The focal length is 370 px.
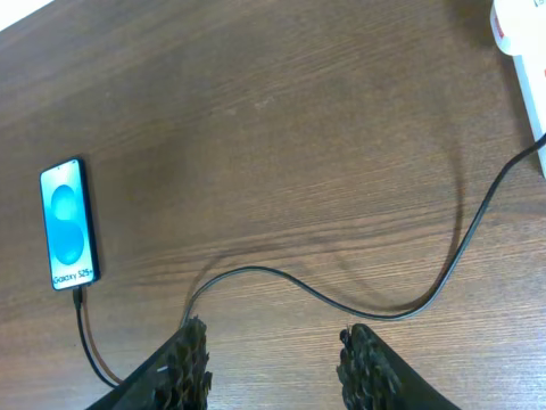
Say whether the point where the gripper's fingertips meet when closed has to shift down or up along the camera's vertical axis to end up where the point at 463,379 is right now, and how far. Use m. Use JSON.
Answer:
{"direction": "down", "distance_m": 0.111}

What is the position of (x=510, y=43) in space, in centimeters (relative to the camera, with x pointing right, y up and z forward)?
(17.8, 12.1, 27.1)

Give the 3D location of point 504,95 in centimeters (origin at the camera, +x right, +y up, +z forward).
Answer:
(19.6, 9.3, 30.7)

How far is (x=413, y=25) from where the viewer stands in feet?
1.113

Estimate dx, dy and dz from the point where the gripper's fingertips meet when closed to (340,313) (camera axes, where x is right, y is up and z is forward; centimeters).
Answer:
(6.2, -6.7, 24.8)

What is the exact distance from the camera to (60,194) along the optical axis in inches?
18.81

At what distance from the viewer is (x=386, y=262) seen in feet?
1.088

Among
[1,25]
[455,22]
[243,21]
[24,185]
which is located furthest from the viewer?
[1,25]

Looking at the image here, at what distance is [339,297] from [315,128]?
0.166 m

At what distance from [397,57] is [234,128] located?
0.177 meters

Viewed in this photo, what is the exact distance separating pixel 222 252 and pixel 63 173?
9.87 inches

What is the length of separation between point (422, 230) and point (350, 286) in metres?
0.082

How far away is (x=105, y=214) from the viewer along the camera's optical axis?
459mm

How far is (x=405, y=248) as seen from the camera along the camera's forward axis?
0.326m

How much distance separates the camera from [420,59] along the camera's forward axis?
13.18 inches

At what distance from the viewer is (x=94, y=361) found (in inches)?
17.60

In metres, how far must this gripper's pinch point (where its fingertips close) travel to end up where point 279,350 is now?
0.289

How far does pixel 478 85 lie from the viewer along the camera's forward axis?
0.315m

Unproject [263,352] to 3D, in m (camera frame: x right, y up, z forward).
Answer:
(-0.009, -0.147, 0.368)

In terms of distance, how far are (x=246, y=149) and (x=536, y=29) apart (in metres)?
0.264

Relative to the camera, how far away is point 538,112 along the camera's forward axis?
0.277 meters

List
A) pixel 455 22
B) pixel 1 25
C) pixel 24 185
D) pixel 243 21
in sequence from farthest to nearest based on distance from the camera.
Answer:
1. pixel 1 25
2. pixel 24 185
3. pixel 243 21
4. pixel 455 22

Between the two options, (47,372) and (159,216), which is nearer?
(159,216)

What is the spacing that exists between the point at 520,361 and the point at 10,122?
67.7 centimetres

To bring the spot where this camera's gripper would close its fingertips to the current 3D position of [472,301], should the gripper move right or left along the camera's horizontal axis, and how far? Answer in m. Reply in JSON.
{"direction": "right", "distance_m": 0.165}

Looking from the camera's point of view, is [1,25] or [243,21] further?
[1,25]

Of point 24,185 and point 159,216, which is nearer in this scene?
point 159,216
